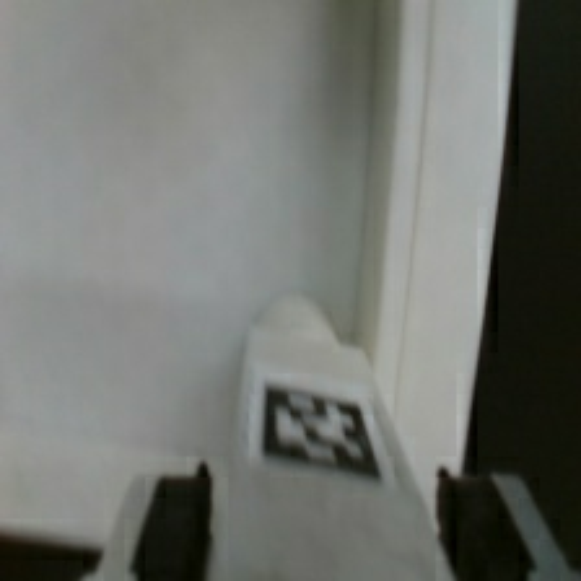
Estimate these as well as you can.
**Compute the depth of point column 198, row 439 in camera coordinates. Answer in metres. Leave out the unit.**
0.135

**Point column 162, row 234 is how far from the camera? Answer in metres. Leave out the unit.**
0.127

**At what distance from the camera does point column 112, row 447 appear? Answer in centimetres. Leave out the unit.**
13.4

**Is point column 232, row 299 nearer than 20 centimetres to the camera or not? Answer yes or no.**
yes

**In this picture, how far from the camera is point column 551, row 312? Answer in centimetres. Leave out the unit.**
13.8

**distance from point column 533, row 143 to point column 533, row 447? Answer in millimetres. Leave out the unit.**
59

